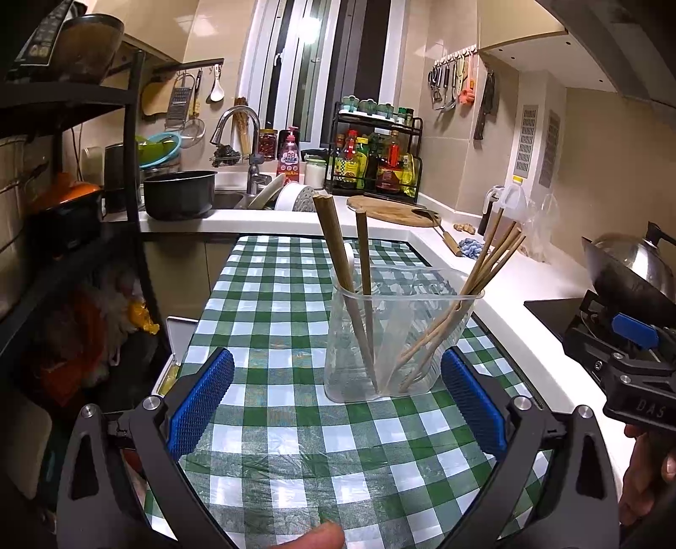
How far back from the lens is the sink at x=228, y=199?

roughly 90.9 centimeters

Tell me the distance from the camera to the black shelf rack at x=132, y=155.

roughly 47.2 centimeters

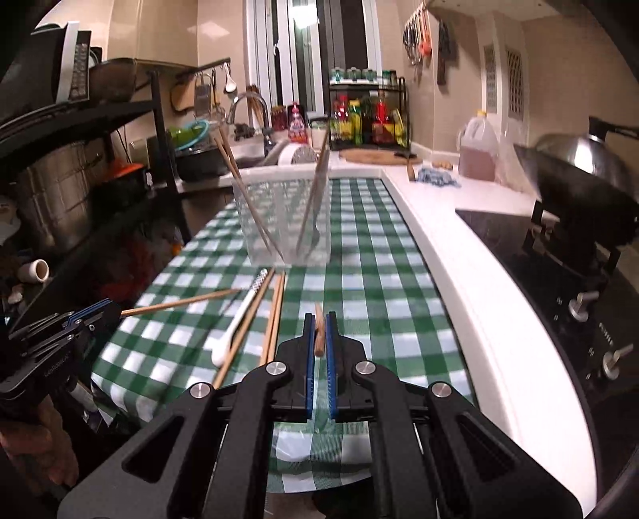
How far back from the lens is the white spoon at x=234, y=320?

roughly 29.8 centimeters

Tell me the distance from the camera to the spot at x=413, y=245.

roughly 44.4 centimeters

